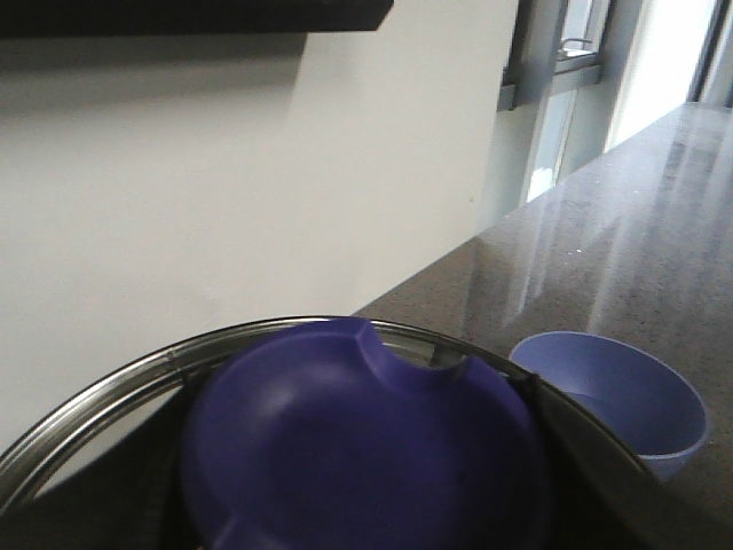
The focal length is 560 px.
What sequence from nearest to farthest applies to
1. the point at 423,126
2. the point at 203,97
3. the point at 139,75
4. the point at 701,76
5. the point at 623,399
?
the point at 139,75 → the point at 203,97 → the point at 623,399 → the point at 423,126 → the point at 701,76

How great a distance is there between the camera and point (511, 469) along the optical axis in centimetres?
8.5

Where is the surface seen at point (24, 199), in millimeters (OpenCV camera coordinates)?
(-180, -27, 300)

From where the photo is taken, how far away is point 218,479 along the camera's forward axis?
0.079 meters

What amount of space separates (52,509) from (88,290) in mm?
314

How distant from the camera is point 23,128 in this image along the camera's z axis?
28.7 cm

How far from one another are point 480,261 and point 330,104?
0.366 m

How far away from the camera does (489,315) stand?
25.19 inches

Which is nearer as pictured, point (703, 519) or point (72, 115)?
point (703, 519)

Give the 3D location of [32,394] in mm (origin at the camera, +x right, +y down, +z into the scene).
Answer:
(-202, 86, 345)

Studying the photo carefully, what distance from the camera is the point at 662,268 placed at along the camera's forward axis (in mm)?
780

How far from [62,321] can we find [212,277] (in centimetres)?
10.8

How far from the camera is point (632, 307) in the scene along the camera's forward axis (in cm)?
68.4

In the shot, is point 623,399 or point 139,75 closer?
point 139,75

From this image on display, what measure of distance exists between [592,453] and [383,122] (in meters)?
0.473

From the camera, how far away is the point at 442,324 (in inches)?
24.07

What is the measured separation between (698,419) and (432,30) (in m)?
0.400

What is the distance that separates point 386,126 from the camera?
0.533m

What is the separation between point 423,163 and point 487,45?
0.510 ft

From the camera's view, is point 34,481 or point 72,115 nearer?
point 34,481

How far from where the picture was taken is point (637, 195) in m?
1.028

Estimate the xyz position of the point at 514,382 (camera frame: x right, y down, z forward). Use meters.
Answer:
(0.026, 0.023, 0.101)

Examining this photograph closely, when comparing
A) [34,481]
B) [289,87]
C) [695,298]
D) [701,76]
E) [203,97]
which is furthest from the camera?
[701,76]
